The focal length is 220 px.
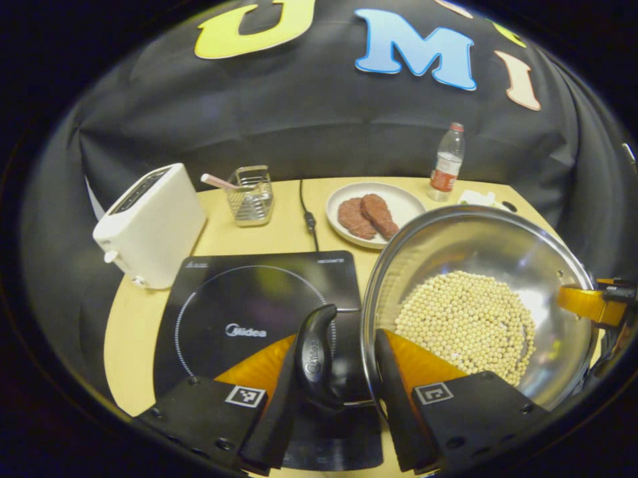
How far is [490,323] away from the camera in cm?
15.5

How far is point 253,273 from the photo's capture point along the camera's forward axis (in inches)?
11.32

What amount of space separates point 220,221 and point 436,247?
1.465ft

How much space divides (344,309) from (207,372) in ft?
0.64

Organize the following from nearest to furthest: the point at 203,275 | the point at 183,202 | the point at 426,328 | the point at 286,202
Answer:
the point at 426,328 < the point at 203,275 < the point at 183,202 < the point at 286,202

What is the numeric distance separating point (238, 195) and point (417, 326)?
38.3cm

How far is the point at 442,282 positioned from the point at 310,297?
0.16m

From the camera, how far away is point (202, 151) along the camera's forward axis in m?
0.47

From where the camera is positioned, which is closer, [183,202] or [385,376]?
[385,376]

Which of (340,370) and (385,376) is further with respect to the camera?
(340,370)

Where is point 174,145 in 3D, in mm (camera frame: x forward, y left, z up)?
(439, 412, 295)

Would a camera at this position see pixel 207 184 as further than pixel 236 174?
Yes

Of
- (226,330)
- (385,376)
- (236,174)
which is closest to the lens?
(385,376)

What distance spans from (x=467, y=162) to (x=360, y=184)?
396 millimetres

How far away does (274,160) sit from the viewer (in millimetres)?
534

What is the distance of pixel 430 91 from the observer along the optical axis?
0.36 metres

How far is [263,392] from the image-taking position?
67 mm

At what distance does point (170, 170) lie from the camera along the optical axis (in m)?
0.33

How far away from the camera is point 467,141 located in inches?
18.23

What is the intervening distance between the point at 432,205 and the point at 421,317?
39.7cm

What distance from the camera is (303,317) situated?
9.26 inches

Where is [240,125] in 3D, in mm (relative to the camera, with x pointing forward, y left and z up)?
(440, 203, 322)

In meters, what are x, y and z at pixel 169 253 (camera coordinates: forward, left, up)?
(0.310, 0.268, -0.029)
